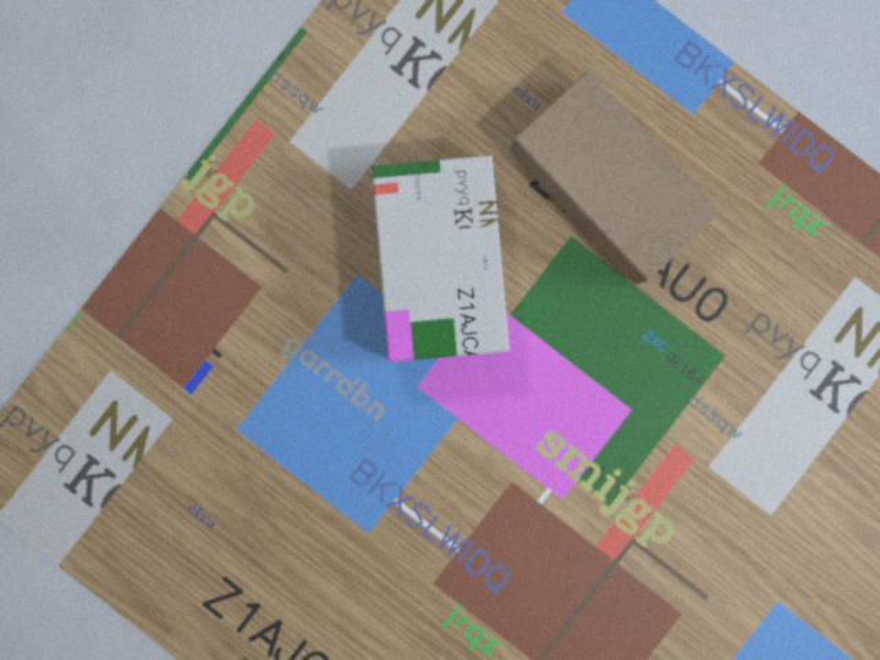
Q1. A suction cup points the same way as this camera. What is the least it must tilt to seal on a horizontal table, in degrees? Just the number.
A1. 1

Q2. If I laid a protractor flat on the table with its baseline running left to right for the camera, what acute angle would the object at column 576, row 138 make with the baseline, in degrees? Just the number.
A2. 47

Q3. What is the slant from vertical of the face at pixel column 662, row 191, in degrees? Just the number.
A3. 90

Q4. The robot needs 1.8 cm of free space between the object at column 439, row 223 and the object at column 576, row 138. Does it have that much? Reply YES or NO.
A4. NO

